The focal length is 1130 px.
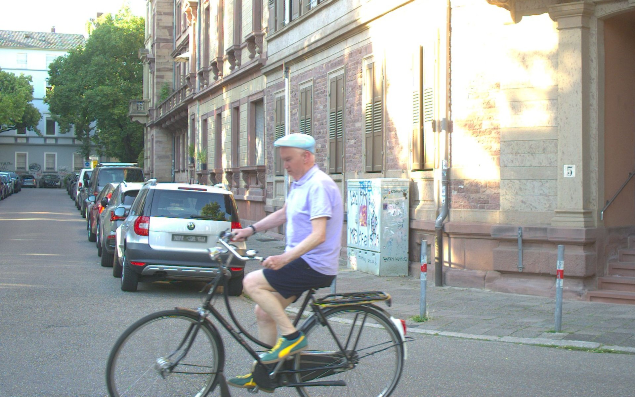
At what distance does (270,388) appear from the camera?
275 inches

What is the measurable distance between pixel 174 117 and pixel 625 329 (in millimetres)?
48446

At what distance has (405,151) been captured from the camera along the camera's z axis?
1978cm

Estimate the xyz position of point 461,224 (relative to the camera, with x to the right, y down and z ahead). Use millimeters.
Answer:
(2186, 447, 16967)

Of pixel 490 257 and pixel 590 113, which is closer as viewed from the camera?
pixel 590 113

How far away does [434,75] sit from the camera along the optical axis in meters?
18.4

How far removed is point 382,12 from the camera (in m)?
20.6

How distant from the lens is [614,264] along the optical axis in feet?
50.8

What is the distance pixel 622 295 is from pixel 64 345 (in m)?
7.77

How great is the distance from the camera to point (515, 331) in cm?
1264

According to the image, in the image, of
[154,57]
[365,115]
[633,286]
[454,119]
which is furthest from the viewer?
[154,57]

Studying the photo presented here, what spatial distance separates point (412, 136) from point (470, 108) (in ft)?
8.42

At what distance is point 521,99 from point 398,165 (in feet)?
14.4

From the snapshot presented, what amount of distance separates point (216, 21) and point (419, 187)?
25548 mm

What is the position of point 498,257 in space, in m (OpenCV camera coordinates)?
(2.69, 0.92, 16.63)

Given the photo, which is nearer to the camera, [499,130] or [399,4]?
[499,130]

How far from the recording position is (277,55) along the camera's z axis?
102 feet

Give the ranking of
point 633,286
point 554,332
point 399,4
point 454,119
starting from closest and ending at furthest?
point 554,332
point 633,286
point 454,119
point 399,4

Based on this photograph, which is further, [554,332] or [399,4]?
[399,4]

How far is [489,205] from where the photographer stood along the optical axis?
1672 cm

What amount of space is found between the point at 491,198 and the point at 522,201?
0.65 m

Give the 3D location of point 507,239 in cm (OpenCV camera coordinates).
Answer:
(276, 64, 1627)

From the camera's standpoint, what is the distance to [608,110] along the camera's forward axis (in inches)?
604
